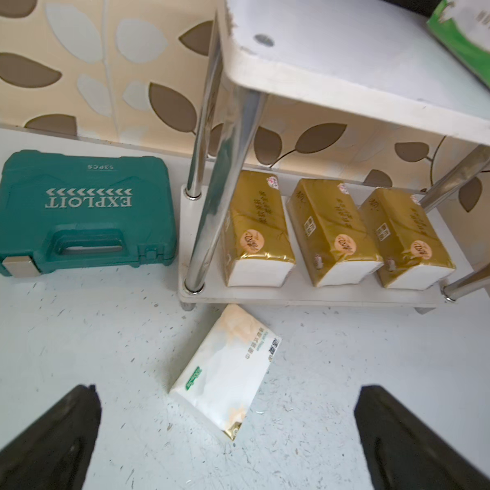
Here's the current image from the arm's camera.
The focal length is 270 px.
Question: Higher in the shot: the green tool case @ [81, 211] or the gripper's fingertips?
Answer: The green tool case @ [81, 211]

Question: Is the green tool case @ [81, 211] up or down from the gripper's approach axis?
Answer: down

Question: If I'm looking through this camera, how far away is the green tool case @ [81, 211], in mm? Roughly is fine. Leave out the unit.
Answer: 401

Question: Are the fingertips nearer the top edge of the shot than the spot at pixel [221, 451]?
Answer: Yes

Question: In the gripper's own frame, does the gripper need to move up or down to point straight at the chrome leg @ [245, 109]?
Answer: up

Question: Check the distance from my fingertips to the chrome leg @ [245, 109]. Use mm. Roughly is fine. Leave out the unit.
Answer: 148

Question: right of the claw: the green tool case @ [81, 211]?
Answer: No

